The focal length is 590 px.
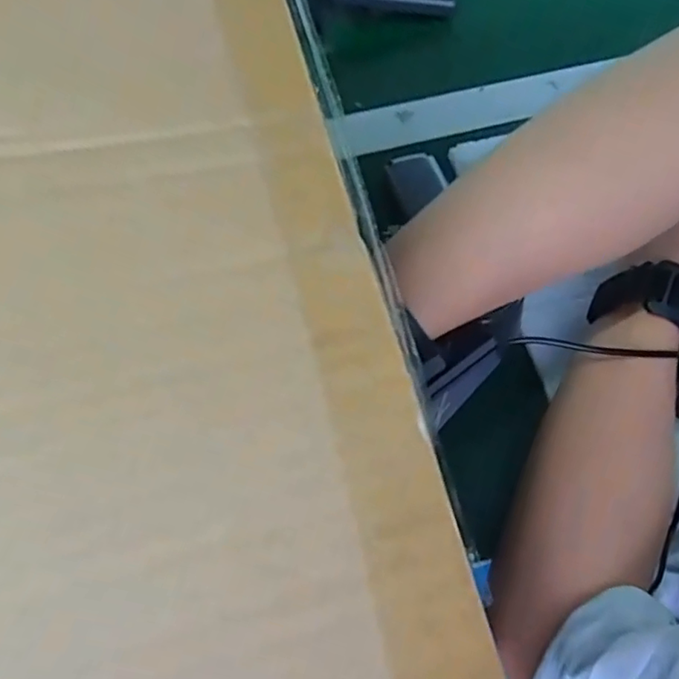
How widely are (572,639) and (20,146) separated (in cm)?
24.9

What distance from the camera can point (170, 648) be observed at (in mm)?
108

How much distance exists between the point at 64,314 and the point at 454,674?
113mm

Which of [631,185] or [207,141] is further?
[631,185]

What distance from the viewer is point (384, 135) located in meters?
0.46

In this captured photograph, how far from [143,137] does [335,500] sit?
0.11 m

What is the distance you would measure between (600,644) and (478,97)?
398 millimetres

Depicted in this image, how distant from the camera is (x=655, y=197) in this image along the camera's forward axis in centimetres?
23.3

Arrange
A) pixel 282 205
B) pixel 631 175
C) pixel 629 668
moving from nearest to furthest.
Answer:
pixel 282 205 → pixel 629 668 → pixel 631 175

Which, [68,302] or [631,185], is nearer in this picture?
[68,302]

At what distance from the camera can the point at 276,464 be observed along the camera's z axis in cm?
12.4

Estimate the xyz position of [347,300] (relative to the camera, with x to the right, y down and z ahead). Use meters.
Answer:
(0.003, -0.009, 0.145)

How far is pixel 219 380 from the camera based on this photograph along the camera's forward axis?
136mm

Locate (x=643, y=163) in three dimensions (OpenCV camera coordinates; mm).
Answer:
(126, -72, 230)

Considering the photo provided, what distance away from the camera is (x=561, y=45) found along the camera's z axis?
2.393 feet

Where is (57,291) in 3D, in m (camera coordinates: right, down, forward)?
(-0.062, -0.010, 0.148)

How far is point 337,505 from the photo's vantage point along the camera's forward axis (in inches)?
4.73

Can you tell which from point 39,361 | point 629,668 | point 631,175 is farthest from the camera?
point 631,175

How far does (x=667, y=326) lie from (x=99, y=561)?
27.8 centimetres

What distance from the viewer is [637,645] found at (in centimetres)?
20.3

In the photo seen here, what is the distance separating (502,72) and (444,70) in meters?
0.08

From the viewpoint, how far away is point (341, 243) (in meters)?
0.15
